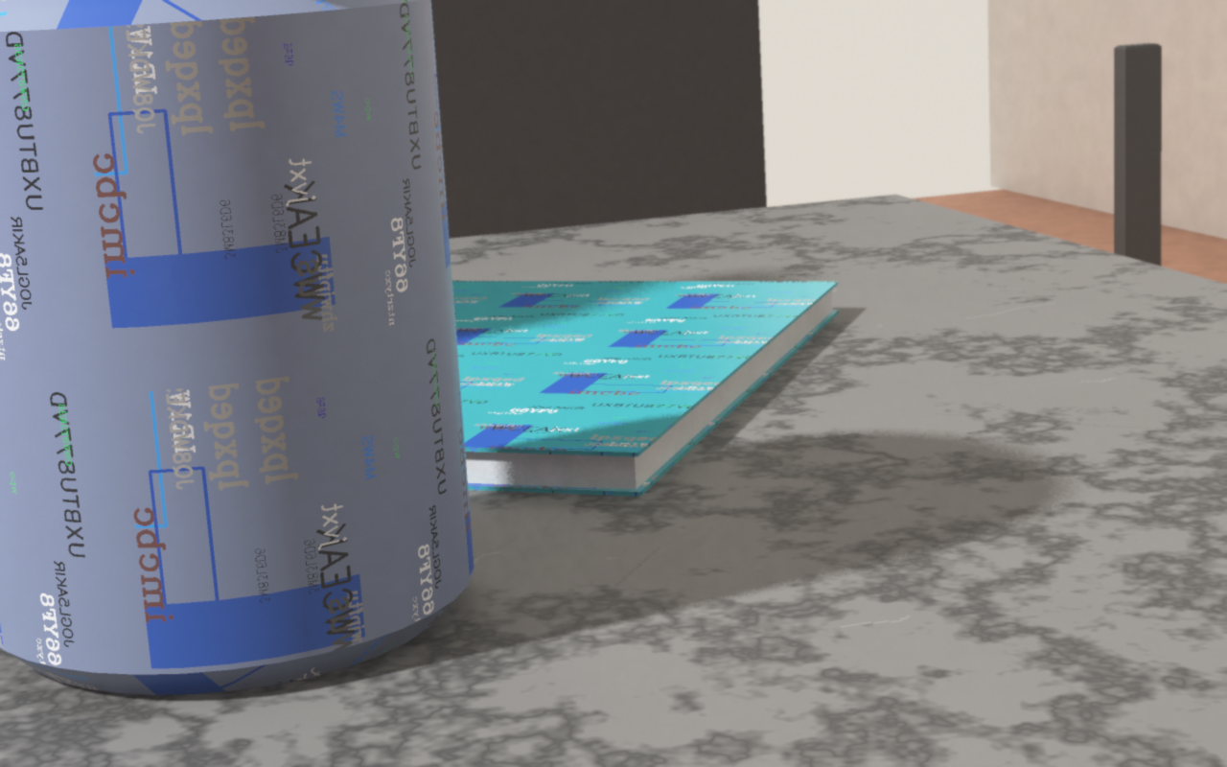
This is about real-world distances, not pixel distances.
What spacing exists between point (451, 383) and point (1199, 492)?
16.3 cm

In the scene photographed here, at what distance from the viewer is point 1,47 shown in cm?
31.2

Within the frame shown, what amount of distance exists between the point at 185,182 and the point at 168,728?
3.44 inches

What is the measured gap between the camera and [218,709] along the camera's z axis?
331mm

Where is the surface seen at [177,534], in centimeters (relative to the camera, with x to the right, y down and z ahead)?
(-7.0, 2.4, 32.6)

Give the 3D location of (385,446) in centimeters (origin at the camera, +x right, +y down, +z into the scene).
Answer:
(-3.8, 1.1, 33.9)

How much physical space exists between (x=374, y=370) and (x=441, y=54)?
2.242 ft

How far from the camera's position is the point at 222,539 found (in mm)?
327

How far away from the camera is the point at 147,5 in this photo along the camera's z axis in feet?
1.02

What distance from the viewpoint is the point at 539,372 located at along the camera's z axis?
520 mm

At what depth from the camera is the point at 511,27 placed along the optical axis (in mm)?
1005

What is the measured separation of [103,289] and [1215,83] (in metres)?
4.47

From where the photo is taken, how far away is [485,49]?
3.293ft

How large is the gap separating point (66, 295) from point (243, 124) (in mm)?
39

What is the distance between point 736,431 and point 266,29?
205 mm

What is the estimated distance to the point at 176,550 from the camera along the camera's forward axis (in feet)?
1.07

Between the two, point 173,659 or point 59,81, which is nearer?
point 59,81

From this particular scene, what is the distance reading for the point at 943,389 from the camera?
51.8cm

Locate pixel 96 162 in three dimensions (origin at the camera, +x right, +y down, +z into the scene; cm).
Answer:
(-8.0, -3.4, 31.3)
